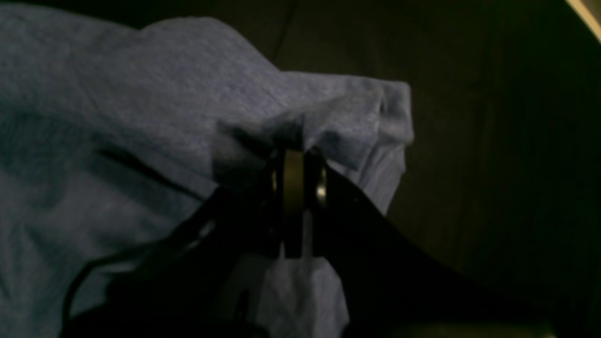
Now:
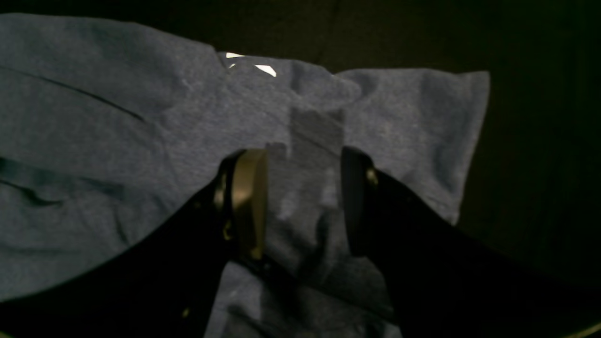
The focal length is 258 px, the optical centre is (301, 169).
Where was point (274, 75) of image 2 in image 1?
moved
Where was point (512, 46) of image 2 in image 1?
[433, 96]
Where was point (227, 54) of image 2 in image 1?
moved
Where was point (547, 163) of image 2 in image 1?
[462, 204]
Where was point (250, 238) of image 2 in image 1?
on the gripper
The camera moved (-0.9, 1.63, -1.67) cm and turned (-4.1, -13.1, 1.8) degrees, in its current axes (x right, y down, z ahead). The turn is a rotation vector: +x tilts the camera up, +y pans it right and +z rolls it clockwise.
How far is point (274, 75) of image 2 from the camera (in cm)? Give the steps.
Match in image 1: it moved, so can't triangulate
Depth ≈ 16.5 cm
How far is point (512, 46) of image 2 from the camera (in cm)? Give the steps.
Match in image 1: (433, 96)
Lens distortion: small
Without the rotation = (433, 96) rotated by (4.1, 13.1, -1.8) degrees = (521, 55)
Disparity in x = 521 - 512 = 9 px, too small to triangulate
Depth ≈ 20.6 cm
